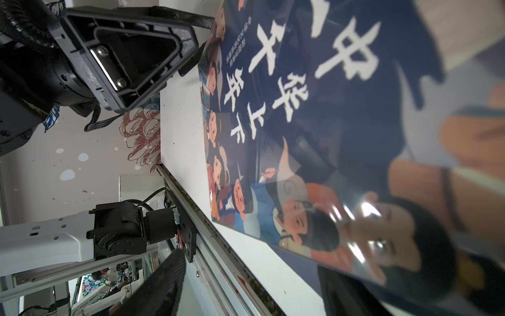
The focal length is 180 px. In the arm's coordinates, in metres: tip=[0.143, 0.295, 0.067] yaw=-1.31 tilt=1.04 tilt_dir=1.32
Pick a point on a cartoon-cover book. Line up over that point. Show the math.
Cartoon-cover book: at (353, 95)
Where the gripper would land: (269, 248)
Error right in the image ≈ 0.048 m
Error up in the image ≈ 0.070 m
Image right, in the arm's axes = (cos(yaw), sin(yaw)) = (cos(-1.31), sin(-1.31)) = (0.258, -0.966)
Image up, in the arm's axes = (-sin(yaw), cos(yaw)) = (0.966, 0.258)
Move = error right * image right + error up * image up = 0.048 * (0.258, -0.966) + 0.070 * (0.966, 0.258) = (0.080, -0.028) m
New position = tip + move = (0.143, 0.295) + (0.080, -0.028) = (0.223, 0.267) m
Length of the move = sqrt(0.080^2 + (-0.028)^2) = 0.085 m
Lined up before the move (within 0.02 m)? 0.085 >= 0.02, so no
